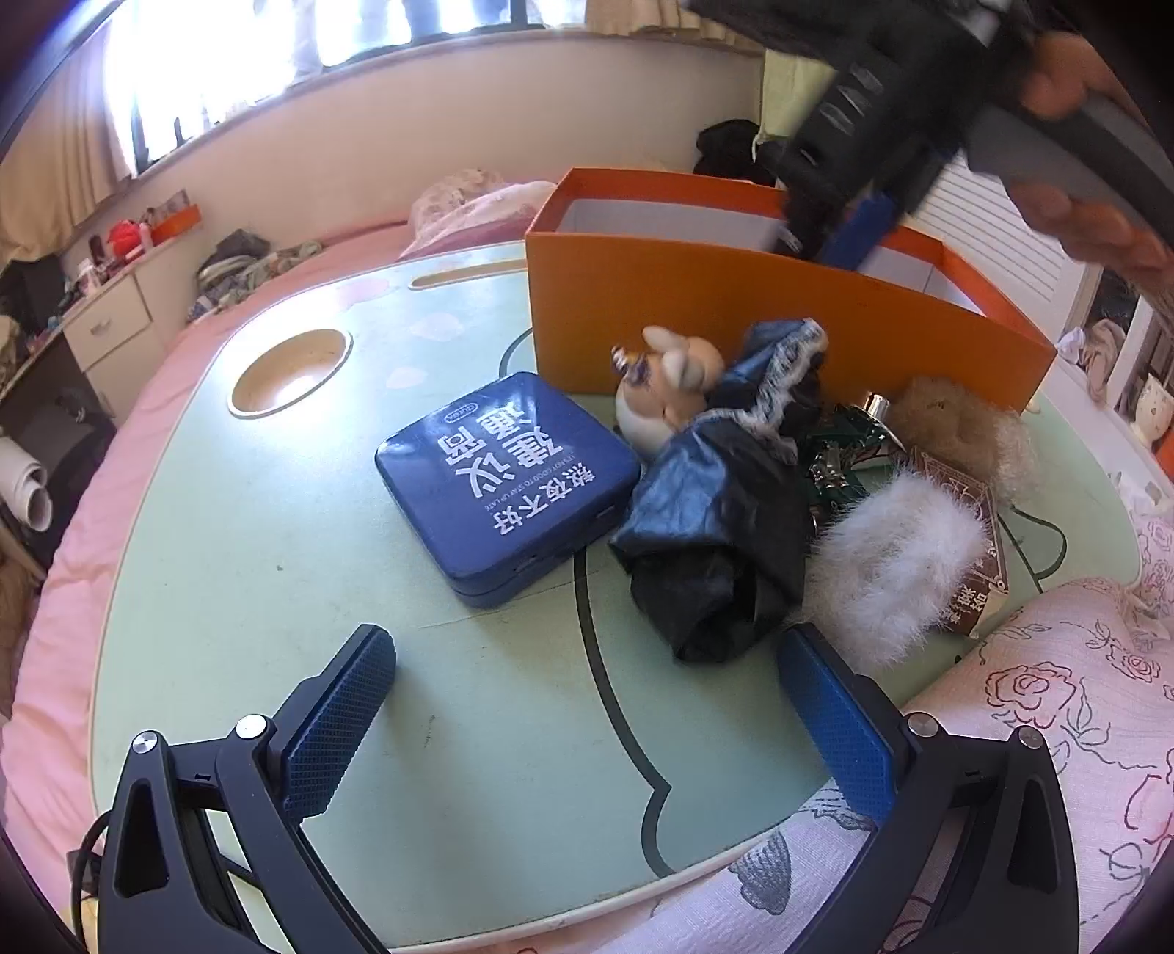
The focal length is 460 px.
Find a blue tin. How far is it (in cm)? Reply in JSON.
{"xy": [507, 478], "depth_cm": 11.2}
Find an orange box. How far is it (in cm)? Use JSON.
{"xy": [625, 249], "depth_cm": 12.0}
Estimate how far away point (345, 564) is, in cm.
12.0
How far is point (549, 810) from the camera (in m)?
0.079
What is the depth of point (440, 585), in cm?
11.6
